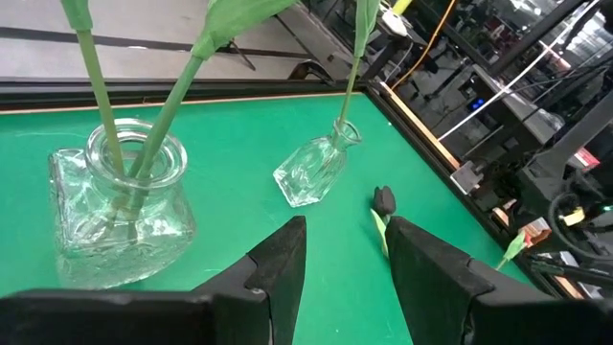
Which would the camera see as farther away: the spot at pixel column 270, row 225 or the round vase seen at column 120, row 216?
Answer: The spot at pixel column 270, row 225.
Could you check if the spot at pixel column 294, row 102 is closer to the camera than 800 mm? Answer yes or no.
Answer: Yes.
depth of the spot at pixel column 149, row 118
A rough figure will do.
Answer: 332 mm.
What's the distance to the spot at pixel column 381, row 312 from the camera position? A rough figure will do.
Answer: 351 mm.
Okay, the spot at pixel column 277, row 309 versus the spot at pixel column 146, row 103: which one's closer to the camera?
Answer: The spot at pixel column 277, row 309.
